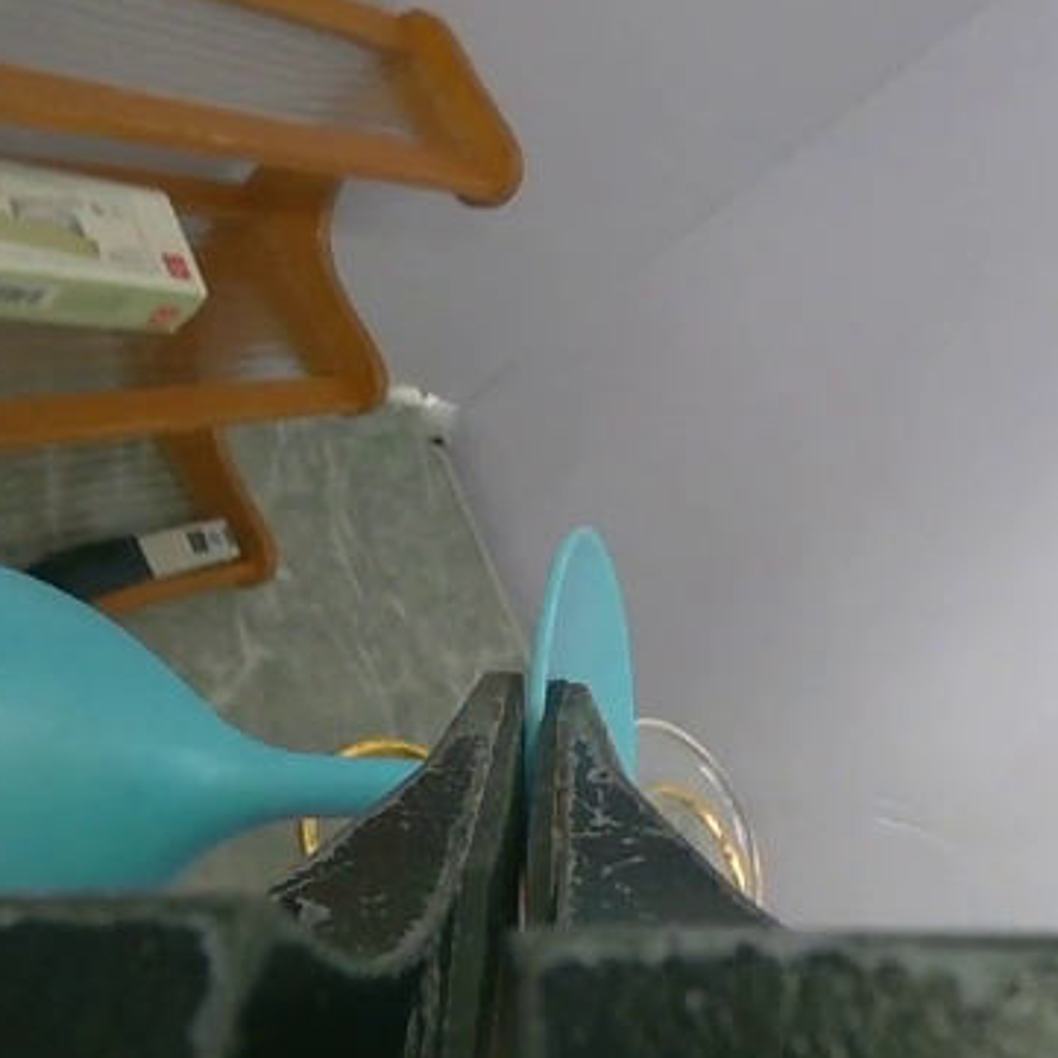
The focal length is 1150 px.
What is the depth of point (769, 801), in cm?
85.6
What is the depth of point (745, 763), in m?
0.865
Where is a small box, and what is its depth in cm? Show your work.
Location: (21, 241)
Edges: (51, 320), (64, 174)
Size in pixels = √((64 − 51)² + (320 − 174)²) = 147 px
Real size ≈ 6.4 cm
Depth = focal length × real size / size in pixels = 1150 × 6.4 / 147 = 50.1 cm
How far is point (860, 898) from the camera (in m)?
0.822
